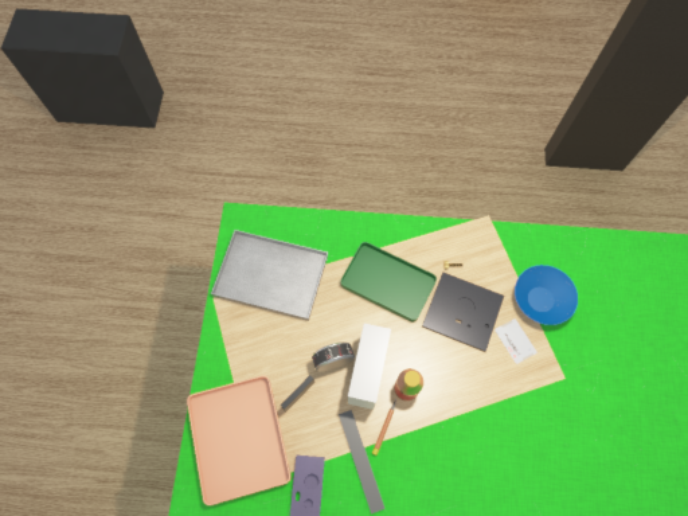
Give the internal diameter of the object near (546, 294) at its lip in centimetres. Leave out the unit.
13.5

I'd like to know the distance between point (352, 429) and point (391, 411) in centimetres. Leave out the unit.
8.7

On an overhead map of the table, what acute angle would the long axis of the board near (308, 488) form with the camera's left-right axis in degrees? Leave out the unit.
86

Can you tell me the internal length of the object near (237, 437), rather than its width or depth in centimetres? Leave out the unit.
21.2

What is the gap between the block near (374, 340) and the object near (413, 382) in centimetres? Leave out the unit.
3.2

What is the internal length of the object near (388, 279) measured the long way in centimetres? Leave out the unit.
18.6

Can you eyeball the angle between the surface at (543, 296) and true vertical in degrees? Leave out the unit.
89

